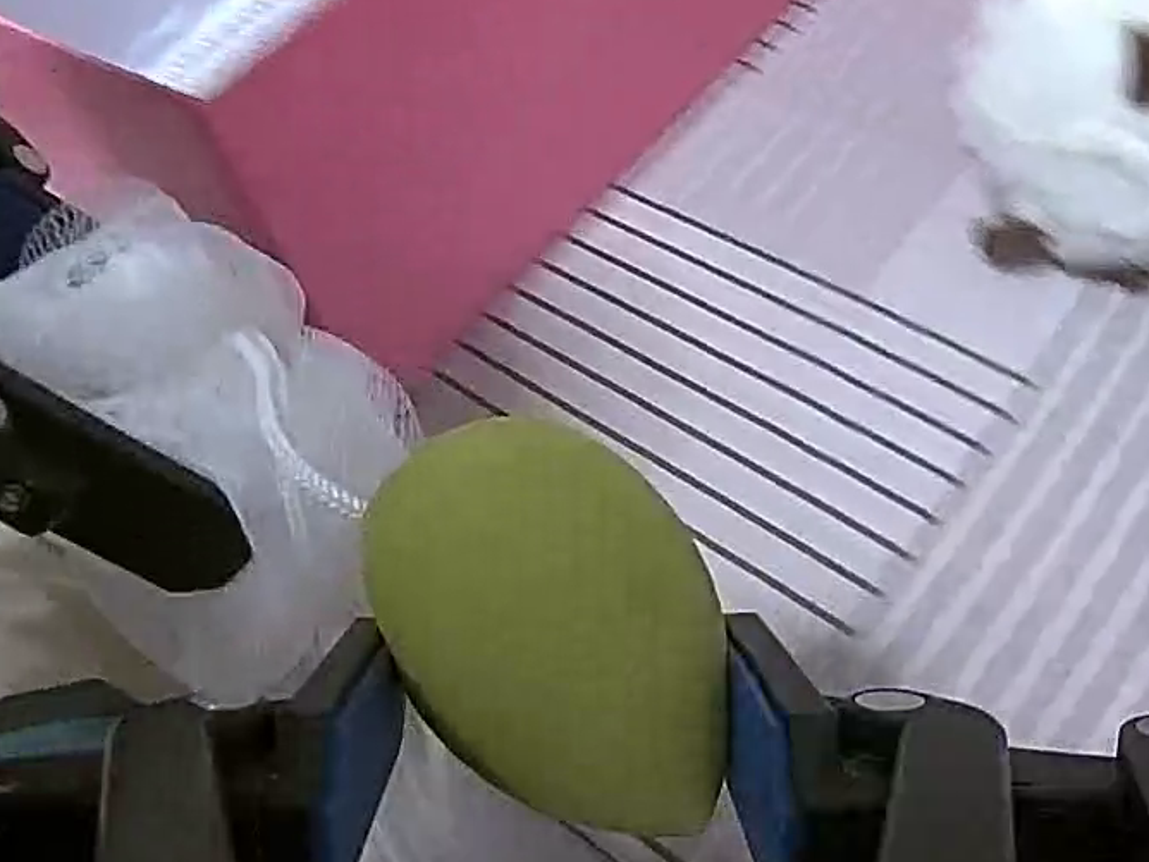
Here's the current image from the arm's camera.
After a horizontal flip of the picture, which one should I tell a viewer is the leftmost, the white plush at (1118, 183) or the green egg-shaped sponge?
=> The white plush
If the green egg-shaped sponge rolls and bumps the white plush, does the white plush get pushed right or left as the camera sees it?
=> Right
Moving your eyes upward from the bottom of the picture, which do you hit first: the white plush or the green egg-shaped sponge?
=> The green egg-shaped sponge
If the camera faces along -z, as in OpenGL, which would have the smaller z coordinate, the white plush or the green egg-shaped sponge?
=> The white plush
